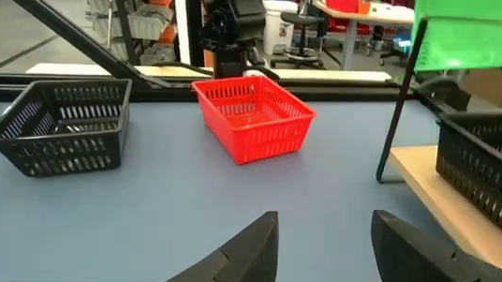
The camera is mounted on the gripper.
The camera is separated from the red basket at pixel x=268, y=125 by 34.3 cm.
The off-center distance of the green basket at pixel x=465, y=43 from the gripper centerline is 15.1 cm right.
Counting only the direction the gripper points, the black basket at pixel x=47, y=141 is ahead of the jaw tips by 18.4 cm.
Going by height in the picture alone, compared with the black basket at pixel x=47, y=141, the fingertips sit lower.
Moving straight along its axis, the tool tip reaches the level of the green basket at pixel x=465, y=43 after 21.2 cm.
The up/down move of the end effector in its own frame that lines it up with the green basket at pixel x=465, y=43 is 6.8 cm up.
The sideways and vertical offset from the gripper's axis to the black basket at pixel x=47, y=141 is 24.9 cm left and 2.0 cm down.
